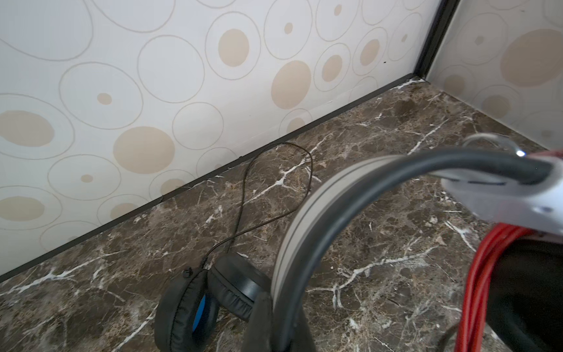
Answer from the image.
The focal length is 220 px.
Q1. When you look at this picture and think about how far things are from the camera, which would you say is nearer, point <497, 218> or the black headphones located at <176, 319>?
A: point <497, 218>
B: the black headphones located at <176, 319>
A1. A

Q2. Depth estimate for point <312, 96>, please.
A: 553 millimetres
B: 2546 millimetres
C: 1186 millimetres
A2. A

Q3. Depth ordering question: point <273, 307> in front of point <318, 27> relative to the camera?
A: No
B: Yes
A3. B

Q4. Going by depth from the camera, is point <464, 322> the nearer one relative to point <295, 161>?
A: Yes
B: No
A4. A

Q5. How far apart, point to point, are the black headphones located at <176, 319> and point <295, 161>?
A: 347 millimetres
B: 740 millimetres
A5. A

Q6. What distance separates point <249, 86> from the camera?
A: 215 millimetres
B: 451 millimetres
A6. B

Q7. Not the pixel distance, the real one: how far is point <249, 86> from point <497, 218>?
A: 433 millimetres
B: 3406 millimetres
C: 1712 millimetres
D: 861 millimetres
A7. A

